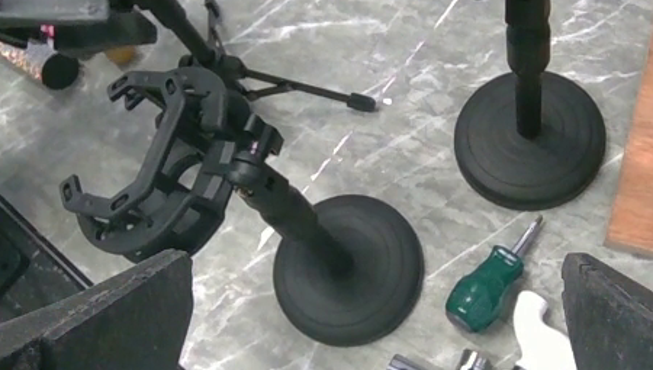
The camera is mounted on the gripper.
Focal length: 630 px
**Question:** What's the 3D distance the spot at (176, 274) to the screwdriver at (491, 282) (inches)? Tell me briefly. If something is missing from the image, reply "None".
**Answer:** Straight-line distance, the spot at (176, 274) to the screwdriver at (491, 282): 11.7 inches.

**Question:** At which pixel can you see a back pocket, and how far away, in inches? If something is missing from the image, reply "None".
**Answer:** None

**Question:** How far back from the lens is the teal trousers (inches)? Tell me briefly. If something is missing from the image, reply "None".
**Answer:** None

